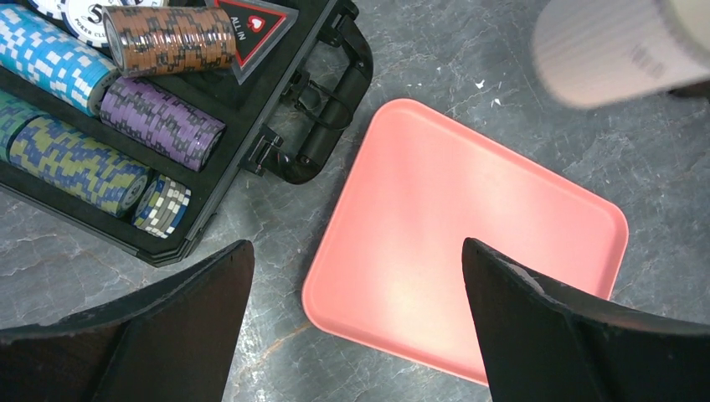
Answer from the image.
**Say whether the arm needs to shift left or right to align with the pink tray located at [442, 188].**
right

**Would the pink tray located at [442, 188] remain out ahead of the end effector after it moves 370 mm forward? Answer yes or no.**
No.

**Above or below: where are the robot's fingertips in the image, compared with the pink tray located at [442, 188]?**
Below.

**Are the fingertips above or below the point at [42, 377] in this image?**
Above.

